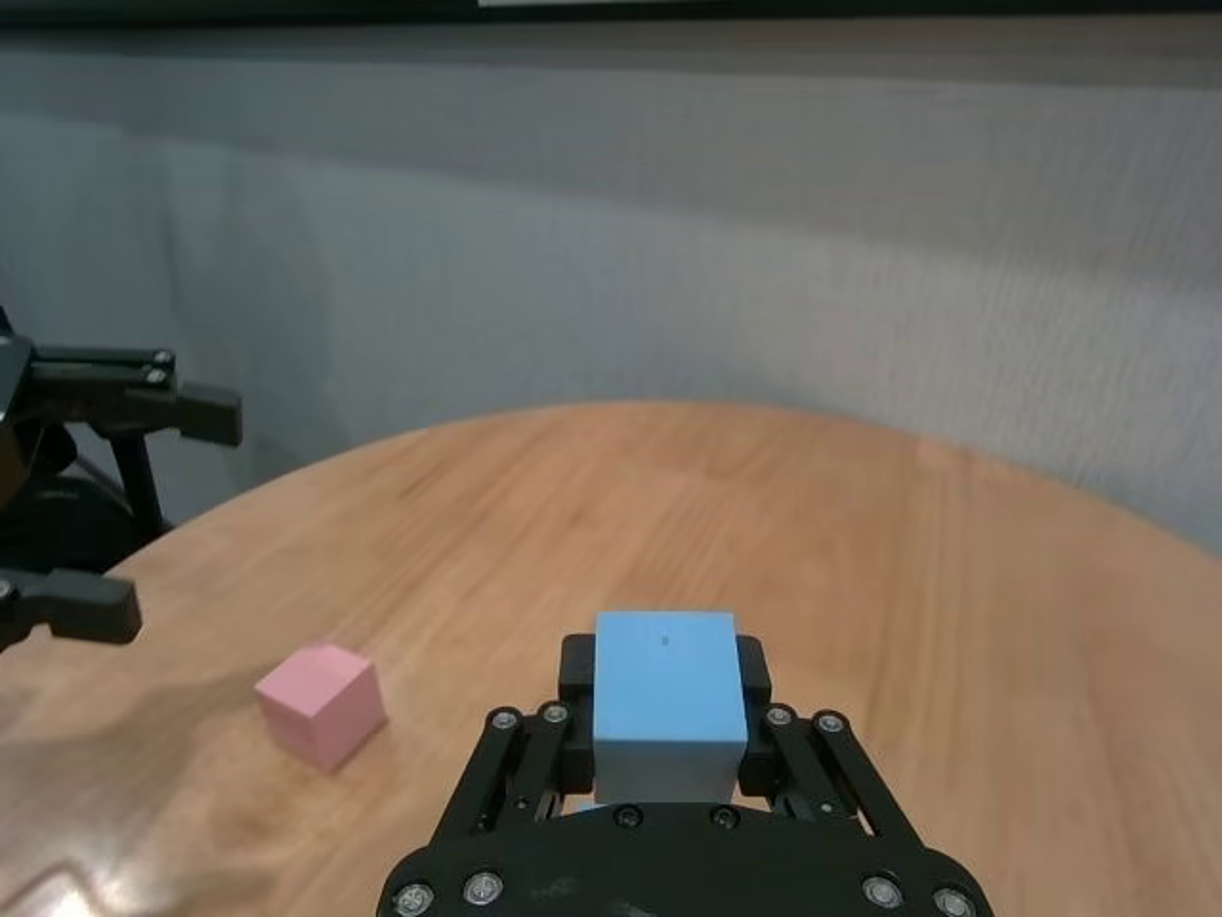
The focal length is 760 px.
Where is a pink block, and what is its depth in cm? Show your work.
Pixel: (319, 698)
Edges: (279, 742), (366, 659)
Span in the image = √((366 − 279)² + (742 − 659)²) = 120 px
Actual span ≈ 4.4 cm
Distance from the camera = focal length × actual span / span in the image = 760 × 4.4 / 120 = 27.9 cm
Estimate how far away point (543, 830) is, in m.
0.112
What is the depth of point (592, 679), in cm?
14.8
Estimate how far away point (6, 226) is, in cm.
156.1
